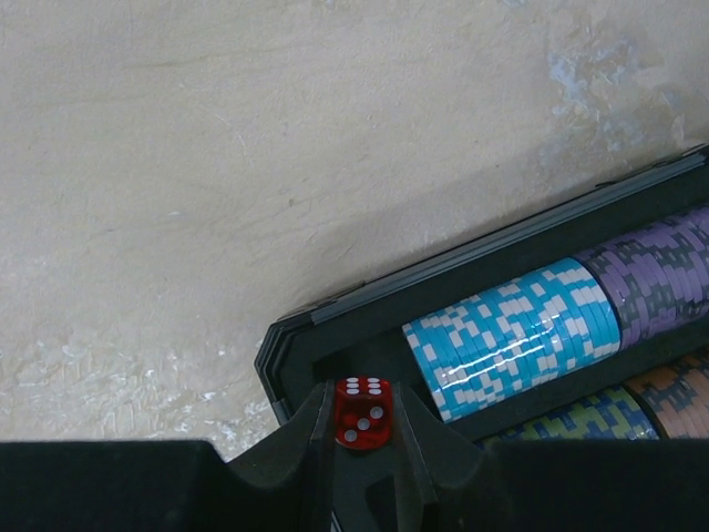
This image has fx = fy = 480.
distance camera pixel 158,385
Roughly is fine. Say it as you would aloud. Two hundred thirty-three millimetres
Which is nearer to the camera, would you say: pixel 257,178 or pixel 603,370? Pixel 603,370
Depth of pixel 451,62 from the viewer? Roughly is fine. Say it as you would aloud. Two hundred twenty-four millimetres
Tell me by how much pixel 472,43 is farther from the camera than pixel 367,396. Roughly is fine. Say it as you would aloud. Eighty-seven millimetres
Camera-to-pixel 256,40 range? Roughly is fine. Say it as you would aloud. Two hundred twenty-six millimetres
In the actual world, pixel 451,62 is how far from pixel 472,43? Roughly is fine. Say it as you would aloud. Thirteen millimetres
